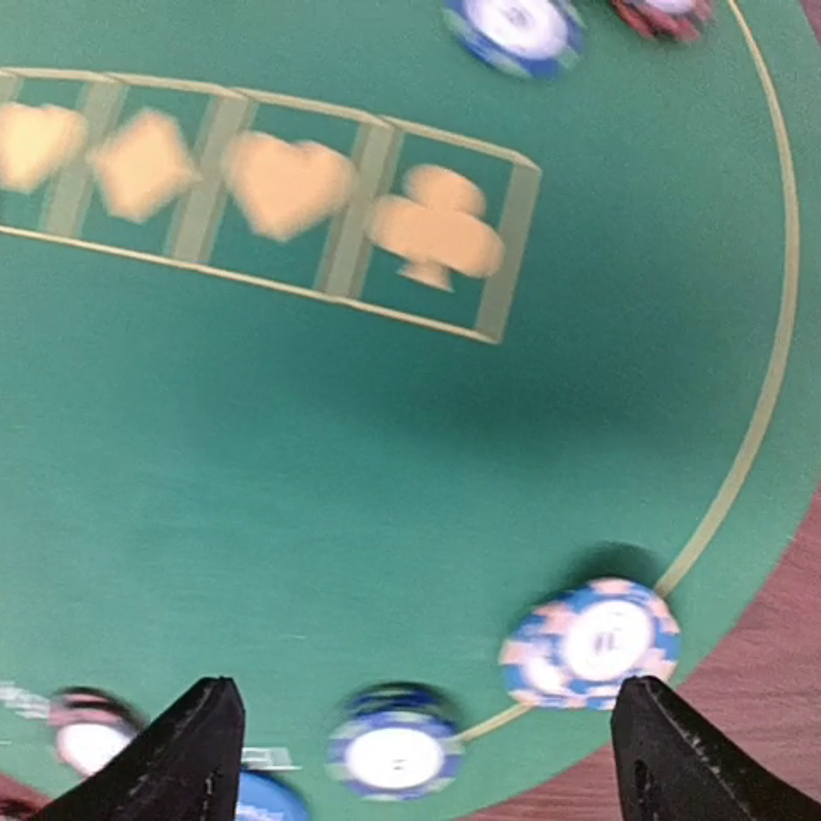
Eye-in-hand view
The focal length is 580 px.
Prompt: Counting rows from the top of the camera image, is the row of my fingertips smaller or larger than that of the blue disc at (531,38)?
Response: The row number is larger for the fingertips.

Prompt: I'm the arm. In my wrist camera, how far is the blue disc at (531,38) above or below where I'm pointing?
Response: Shift 0.13 metres up to line up.

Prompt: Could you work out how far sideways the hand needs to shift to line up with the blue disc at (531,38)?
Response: My estimate is 0.03 metres right.

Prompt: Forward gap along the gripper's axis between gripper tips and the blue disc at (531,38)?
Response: Approx. 0.12 metres.

